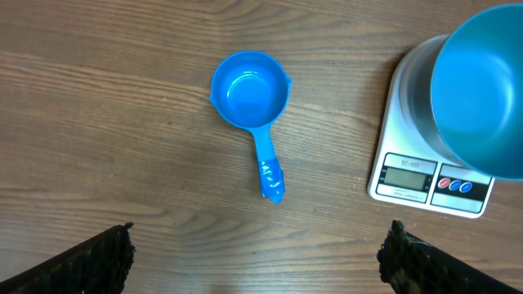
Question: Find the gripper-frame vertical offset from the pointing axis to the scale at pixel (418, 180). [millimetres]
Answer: 111 millimetres down

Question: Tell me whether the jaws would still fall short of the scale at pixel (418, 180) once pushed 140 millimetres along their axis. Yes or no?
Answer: yes

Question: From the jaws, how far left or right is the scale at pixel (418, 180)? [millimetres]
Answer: 198 millimetres to the right

